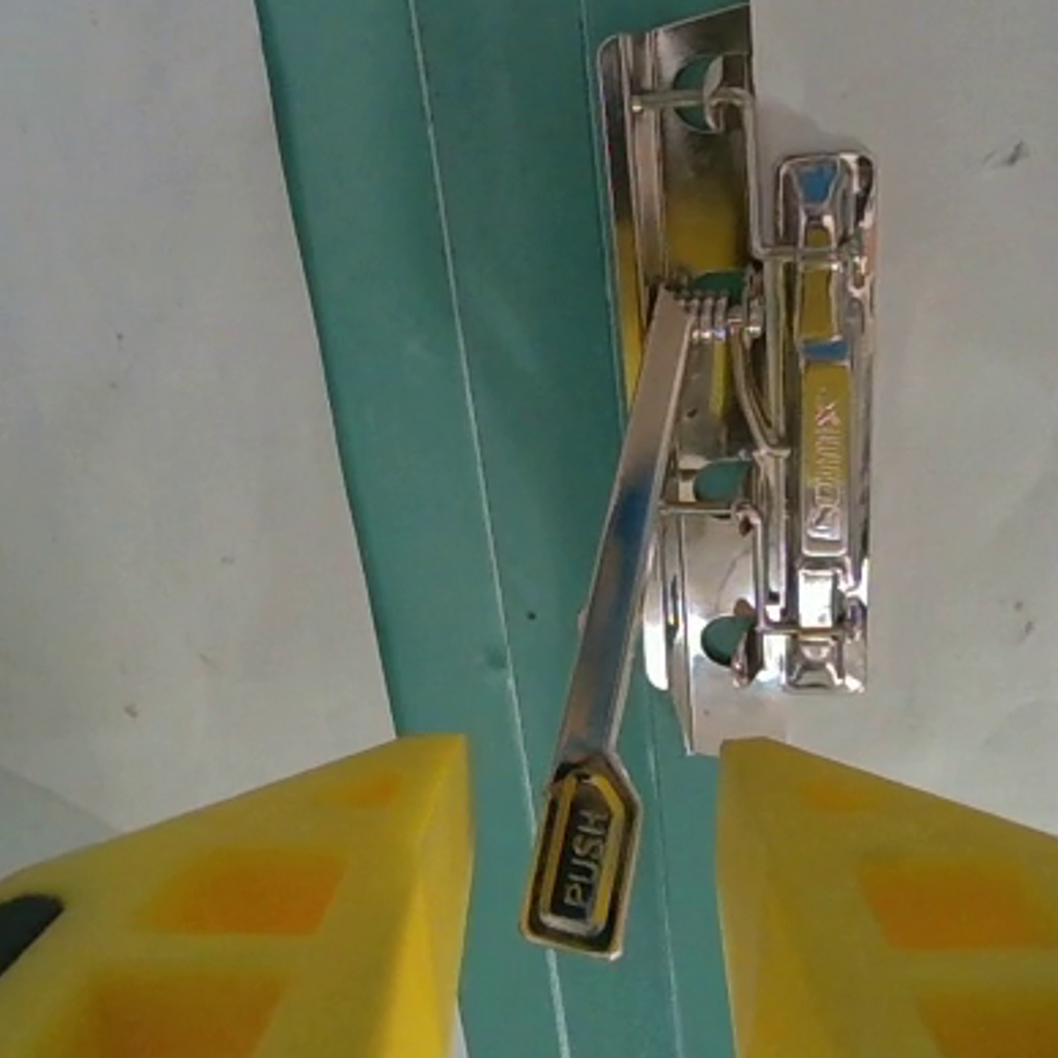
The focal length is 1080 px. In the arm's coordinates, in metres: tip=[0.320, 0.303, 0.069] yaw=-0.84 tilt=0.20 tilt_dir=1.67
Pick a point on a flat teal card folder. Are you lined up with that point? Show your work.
Flat teal card folder: at (448, 295)
Spot straight below the gripper: (596, 789)
Offset right in the picture ≈ -0.028 m
Offset up in the picture ≈ 0.030 m
Picture right, in the arm's axes = (cos(yaw), sin(yaw)) = (cos(-0.84), sin(-0.84)) = (0.667, -0.745)
Picture up, in the arm's axes = (-sin(yaw), cos(yaw)) = (0.745, 0.667)
Move = offset right · picture right + offset up · picture up = -0.028 · (0.667, -0.745) + 0.030 · (0.745, 0.667) = (0.004, 0.041) m
New position = tip + move = (0.320, 0.303) + (0.004, 0.041) = (0.324, 0.344) m
Distance to move = √(0.004² + 0.041²) = 0.041 m
Lined up (within 0.02 m)? 0.041 ≥ 0.02, so no
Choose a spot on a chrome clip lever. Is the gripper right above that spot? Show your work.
Chrome clip lever: at (628, 546)
Spot straight below the gripper: (596, 789)
Offset right in the picture ≈ -0.001 m
Offset up in the picture ≈ 0.013 m
Picture right, in the arm's axes = (cos(yaw), sin(yaw)) = (cos(-0.84), sin(-0.84)) = (0.667, -0.745)
Picture up, in the arm's axes = (-sin(yaw), cos(yaw)) = (0.745, 0.667)
Move = offset right · picture right + offset up · picture up = -0.001 · (0.667, -0.745) + 0.013 · (0.745, 0.667) = (0.009, 0.009) m
New position = tip + move = (0.320, 0.303) + (0.009, 0.009) = (0.329, 0.312) m
Distance to move = √(0.009² + 0.009²) = 0.013 m
Lined up (within 0.02 m)? 0.013 < 0.02, so yes
